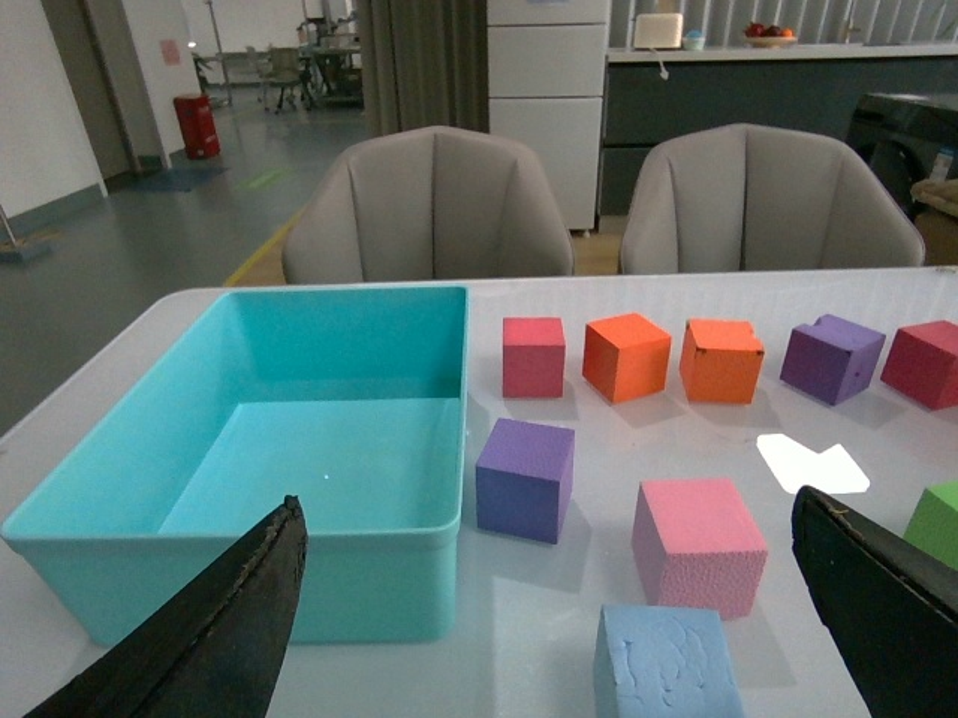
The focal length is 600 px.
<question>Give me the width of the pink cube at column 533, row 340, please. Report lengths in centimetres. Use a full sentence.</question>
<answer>To fit around the pink cube at column 533, row 340, the fingers should spread 5.8 cm.</answer>
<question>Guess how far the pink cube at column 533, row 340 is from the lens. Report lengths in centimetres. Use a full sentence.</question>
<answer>Relative to the camera, the pink cube at column 533, row 340 sits at a depth of 56.0 cm.</answer>
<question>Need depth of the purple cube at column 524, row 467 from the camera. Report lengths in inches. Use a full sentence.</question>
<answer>Measured from the camera, the purple cube at column 524, row 467 is 15.7 in away.</answer>
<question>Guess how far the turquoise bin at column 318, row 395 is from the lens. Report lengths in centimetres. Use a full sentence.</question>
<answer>The range from the camera to the turquoise bin at column 318, row 395 is 59.7 cm.</answer>
